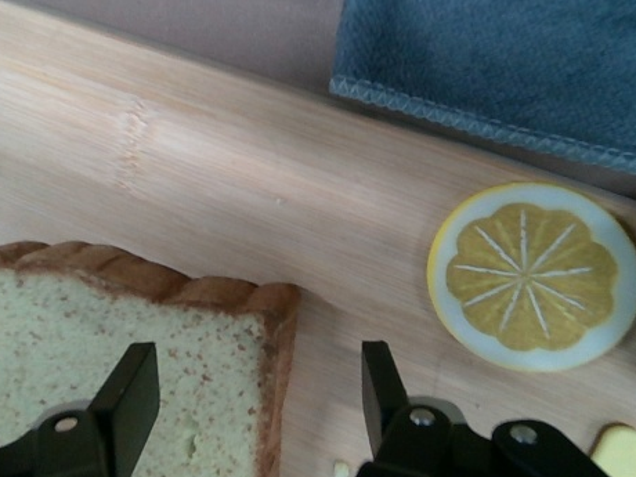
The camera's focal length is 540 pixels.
fingertips → the cutting board at (158, 152) = 78 mm
